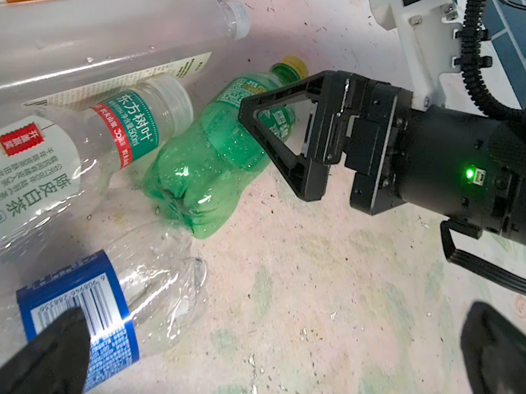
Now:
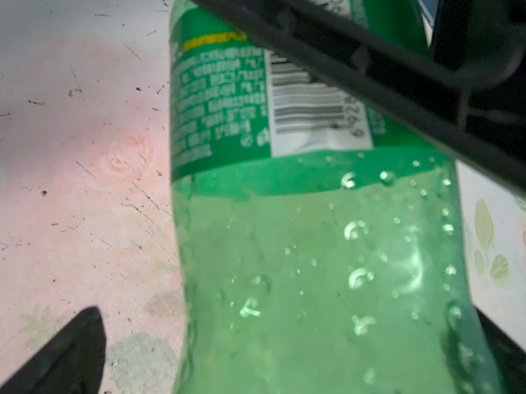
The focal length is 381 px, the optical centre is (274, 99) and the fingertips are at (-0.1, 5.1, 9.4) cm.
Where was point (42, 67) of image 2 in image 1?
out of view
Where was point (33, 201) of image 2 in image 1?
[243, 62]
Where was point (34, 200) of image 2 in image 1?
[243, 62]
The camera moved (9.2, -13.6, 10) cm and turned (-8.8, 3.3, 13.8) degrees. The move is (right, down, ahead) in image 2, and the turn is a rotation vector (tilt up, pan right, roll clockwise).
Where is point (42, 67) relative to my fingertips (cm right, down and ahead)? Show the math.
Same point in image 1: out of view, so can't triangulate
Depth ~ 28.0 cm
Right of the camera = (x - centre x) * depth / focal length = (42 - 274) * 28.0 / 381 = -17.0 cm
Down from the camera = (y - centre y) * depth / focal length = (67 - 99) * 28.0 / 381 = -2.4 cm
From the fingertips = (right, down, depth) - fingertips = (-17.0, -2.4, 28.0) - (-0.1, 5.1, 9.4) = (-16.9, -7.5, 18.6) cm
Would the fingertips close on that exact spot? no
